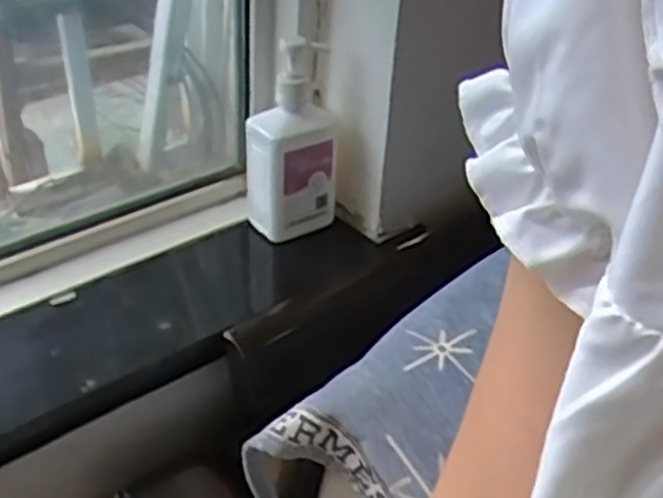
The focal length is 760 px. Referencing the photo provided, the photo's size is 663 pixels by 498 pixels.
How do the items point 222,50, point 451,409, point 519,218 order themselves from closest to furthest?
point 519,218
point 451,409
point 222,50

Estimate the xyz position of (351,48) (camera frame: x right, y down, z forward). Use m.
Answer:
(0.018, -0.183, 0.700)

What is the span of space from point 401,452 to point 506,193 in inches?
8.56

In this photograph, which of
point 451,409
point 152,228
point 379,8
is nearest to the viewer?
point 451,409

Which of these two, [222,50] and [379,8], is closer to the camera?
[379,8]

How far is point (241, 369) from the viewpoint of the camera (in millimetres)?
658

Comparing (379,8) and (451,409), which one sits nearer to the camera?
(451,409)

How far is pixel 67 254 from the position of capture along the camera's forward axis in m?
0.725

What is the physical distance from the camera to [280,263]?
77.3 cm

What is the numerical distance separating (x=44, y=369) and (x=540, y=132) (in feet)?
1.689

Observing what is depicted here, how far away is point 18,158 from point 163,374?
0.435 metres

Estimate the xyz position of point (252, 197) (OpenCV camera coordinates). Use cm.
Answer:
(-8.0, -5.2, 77.3)

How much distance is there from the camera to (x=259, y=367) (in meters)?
0.666

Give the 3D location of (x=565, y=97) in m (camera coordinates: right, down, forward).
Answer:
(0.065, -0.042, 0.216)

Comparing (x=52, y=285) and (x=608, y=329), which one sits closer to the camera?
(x=608, y=329)

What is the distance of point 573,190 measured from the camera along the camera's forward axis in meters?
0.222

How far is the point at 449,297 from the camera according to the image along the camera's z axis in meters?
0.539

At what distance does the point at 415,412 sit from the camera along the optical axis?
0.449m

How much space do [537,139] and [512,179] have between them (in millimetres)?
33

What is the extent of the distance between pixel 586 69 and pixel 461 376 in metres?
0.295

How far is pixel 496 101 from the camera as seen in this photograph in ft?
0.901

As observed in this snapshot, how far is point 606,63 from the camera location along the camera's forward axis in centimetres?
20.7

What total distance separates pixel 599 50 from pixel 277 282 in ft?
1.882
